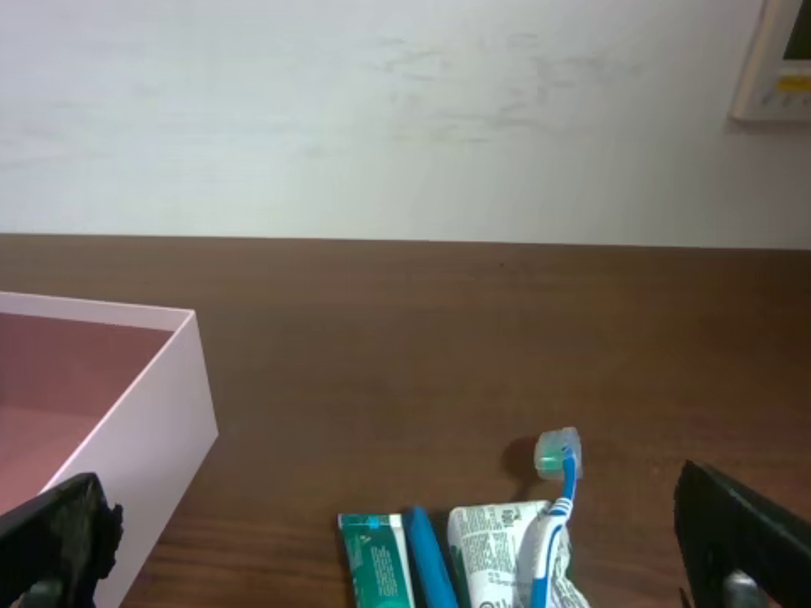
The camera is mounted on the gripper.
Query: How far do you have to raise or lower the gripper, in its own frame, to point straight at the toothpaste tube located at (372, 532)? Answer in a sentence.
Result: The TCP, moving up or down in the gripper's own frame to center on the toothpaste tube located at (372, 532), needs to go 0.149 metres down.
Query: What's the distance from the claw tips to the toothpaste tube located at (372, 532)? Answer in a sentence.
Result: Distance from the claw tips to the toothpaste tube located at (372, 532) is estimated at 0.198 metres.
